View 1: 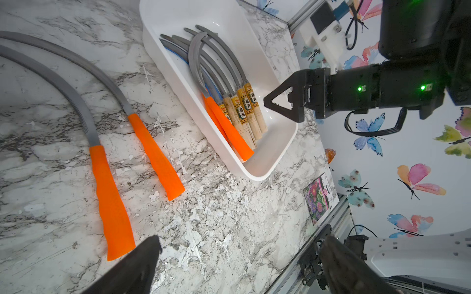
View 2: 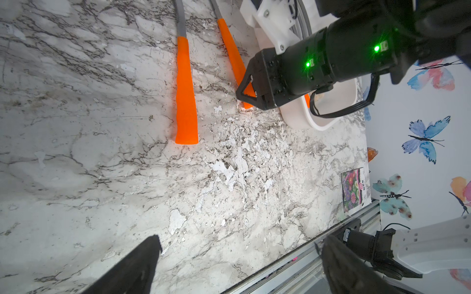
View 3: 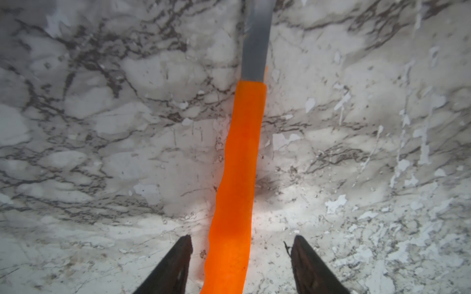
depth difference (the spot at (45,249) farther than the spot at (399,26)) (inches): 1.1
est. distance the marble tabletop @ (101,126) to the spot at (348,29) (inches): 5.5
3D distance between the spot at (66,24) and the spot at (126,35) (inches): 1.0
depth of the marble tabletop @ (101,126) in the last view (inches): 3.6
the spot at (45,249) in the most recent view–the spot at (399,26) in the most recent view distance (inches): 9.9
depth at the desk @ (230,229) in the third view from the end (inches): 13.5
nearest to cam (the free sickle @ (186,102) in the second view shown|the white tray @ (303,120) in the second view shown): free sickle
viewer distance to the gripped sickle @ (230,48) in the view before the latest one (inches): 11.1
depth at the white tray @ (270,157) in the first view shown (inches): 15.1
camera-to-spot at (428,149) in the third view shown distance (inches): 4.2
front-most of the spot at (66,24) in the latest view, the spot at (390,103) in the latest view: spot at (66,24) in the latest view
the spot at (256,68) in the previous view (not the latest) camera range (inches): 8.0
